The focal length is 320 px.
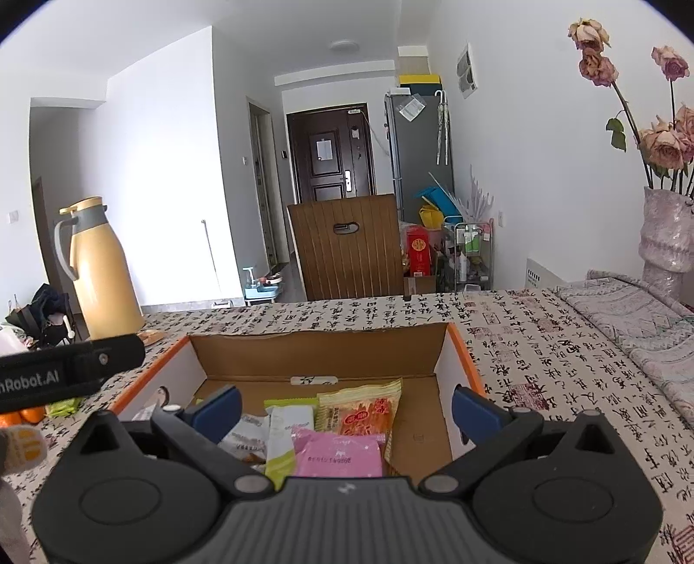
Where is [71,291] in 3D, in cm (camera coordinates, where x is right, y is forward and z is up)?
(-343.4, 289.6, 27.6)

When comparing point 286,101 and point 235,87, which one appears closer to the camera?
point 235,87

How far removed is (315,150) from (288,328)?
14.450 feet

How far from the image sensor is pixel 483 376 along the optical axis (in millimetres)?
353

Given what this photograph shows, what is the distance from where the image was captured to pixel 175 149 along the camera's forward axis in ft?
7.442

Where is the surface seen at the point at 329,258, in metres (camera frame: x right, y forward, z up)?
(-0.066, 1.119, 0.193)

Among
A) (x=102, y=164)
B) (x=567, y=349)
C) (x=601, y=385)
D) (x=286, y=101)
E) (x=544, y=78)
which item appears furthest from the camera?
(x=286, y=101)

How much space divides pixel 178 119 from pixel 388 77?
2.997 m

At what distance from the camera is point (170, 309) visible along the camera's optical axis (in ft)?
9.484

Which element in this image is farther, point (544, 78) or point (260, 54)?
point (260, 54)

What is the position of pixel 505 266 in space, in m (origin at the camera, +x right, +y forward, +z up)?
(0.889, 1.664, 0.268)

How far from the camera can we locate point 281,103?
12.749ft

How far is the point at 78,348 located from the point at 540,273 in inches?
58.09

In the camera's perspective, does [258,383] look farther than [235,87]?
No

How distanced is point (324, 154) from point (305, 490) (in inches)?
188.93

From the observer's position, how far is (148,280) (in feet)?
9.171

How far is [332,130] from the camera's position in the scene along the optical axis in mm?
4091

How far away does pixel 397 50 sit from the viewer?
8.784 ft

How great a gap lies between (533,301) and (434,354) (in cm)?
31.1

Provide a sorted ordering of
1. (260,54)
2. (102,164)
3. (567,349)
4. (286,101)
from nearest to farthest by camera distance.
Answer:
(567,349) < (102,164) < (260,54) < (286,101)

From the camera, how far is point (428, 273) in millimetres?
1879

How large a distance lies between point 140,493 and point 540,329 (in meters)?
0.511

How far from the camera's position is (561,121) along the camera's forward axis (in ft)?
2.667
